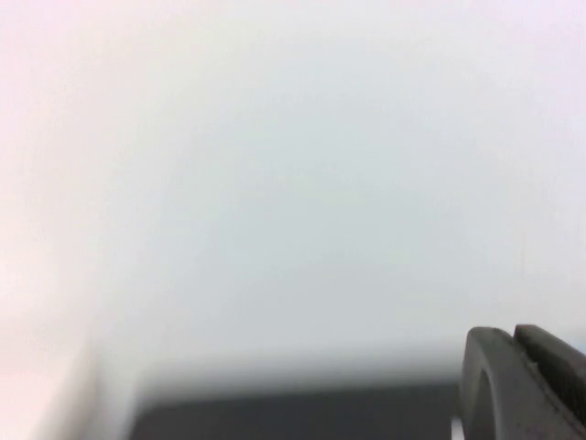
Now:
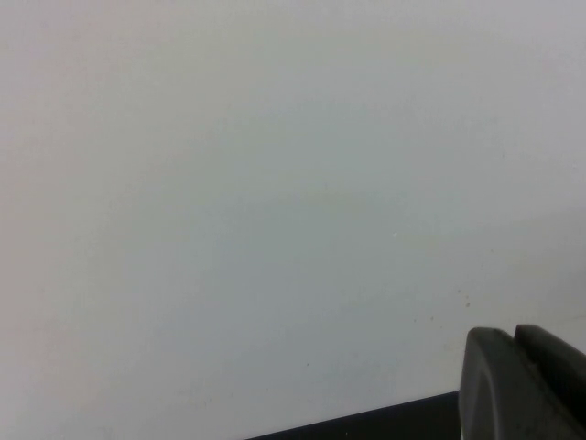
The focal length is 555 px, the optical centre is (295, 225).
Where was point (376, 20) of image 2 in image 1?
out of view
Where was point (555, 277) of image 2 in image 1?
out of view
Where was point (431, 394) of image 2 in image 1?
hidden
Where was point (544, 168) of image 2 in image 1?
out of view
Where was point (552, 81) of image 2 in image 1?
out of view
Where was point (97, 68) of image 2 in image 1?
out of view
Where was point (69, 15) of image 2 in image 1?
out of view
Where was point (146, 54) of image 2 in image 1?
out of view
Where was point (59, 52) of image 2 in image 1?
out of view
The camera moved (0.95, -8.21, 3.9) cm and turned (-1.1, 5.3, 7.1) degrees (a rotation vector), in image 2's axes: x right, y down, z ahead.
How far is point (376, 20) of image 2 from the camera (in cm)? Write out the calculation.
Match in image 1: out of view, so can't triangulate
Depth ≈ 51.1 cm
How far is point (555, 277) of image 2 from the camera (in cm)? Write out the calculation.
Match in image 1: out of view, so can't triangulate
Depth ≈ 65.4 cm
